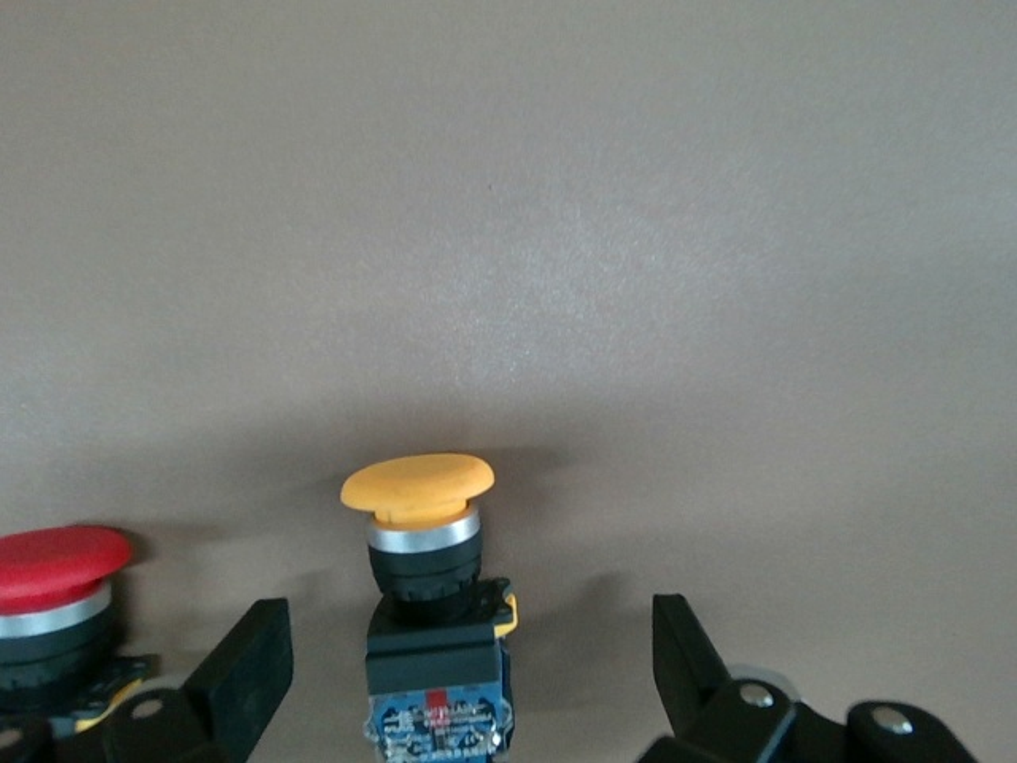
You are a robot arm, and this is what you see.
- how far is it the yellow button at (415,491) to the red-capped button at (51,568)
Roughly is fine. Write numbers in words.
- nine centimetres
- Please, the length of the yellow button at (415,491)? Roughly is fine. Write numbers in words.
- four centimetres
